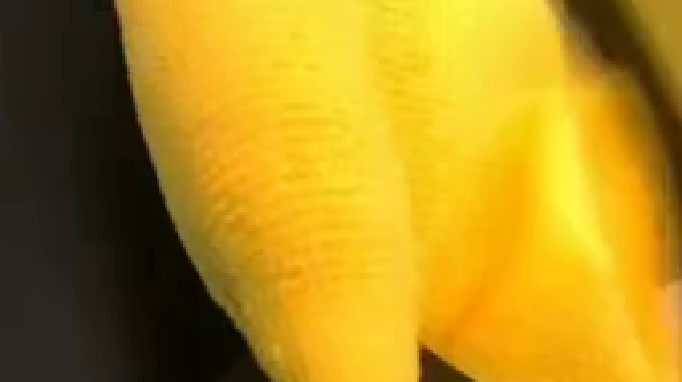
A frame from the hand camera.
**Question:** how far away is the surface at (471, 1) from the camera in this shot
Measure in cm. Tell me briefly.
**Answer:** Roughly 14.4 centimeters.

**Question:** Report the depth value at the surface at (508, 33). Measure in cm. Answer in a sentence.
**Answer:** I'd say 14.8 centimeters.

**Question:** Please estimate how far the surface at (293, 110) lies from the surface at (471, 1). Measure in cm. Tell me briefly.
**Answer:** Straight line: 5.6 centimeters.

**Question:** What distance separates the surface at (120, 80) from the surface at (325, 375) (cm)? Tell me briefly.
**Answer:** Approximately 9.1 centimeters.

**Question:** Is the surface at (325, 375) more distant from the camera than 4 centimeters? (yes/no)
**Answer:** Yes.

**Question:** Estimate how far from the lens the surface at (168, 303) is. Measure in cm. Answer in a sentence.
**Answer:** The surface at (168, 303) sits about 14.0 centimeters away.

**Question:** what depth is the surface at (187, 51) at
Measure in cm. Answer in a sentence.
**Answer:** It's 10.2 centimeters away.

**Question:** Depth-wise, the surface at (293, 110) or the surface at (120, 80): which comes first? Tell me briefly.
**Answer:** The surface at (293, 110), I think.

